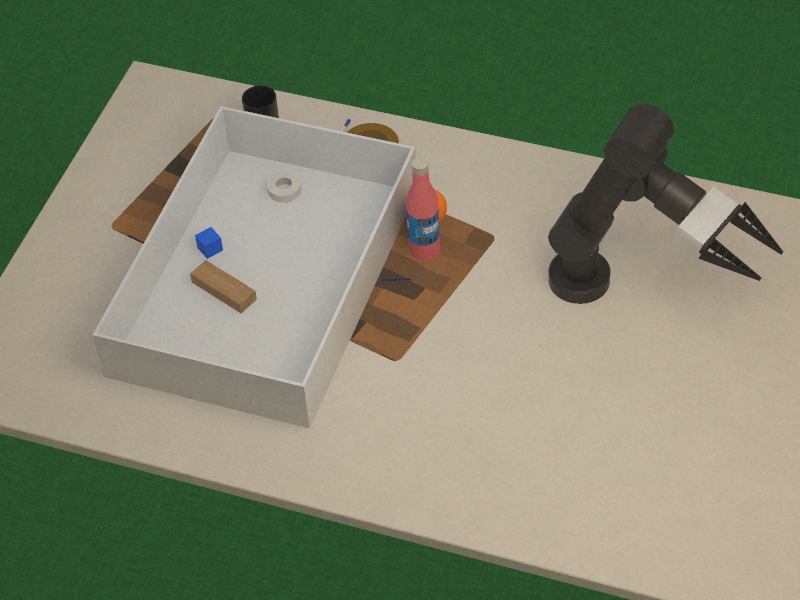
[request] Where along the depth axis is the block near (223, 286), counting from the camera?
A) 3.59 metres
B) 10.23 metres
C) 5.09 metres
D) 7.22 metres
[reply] A
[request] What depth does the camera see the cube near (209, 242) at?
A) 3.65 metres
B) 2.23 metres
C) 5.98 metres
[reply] A
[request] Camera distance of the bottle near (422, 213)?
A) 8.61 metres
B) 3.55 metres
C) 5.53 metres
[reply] B
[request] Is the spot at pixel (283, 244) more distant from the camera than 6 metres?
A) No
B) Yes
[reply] A
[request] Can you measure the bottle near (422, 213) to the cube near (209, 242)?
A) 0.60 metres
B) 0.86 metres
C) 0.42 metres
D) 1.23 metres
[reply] C
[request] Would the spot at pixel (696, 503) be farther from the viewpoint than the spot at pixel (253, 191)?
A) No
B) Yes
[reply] A
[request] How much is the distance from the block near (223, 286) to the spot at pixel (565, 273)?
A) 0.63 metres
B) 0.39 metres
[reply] A
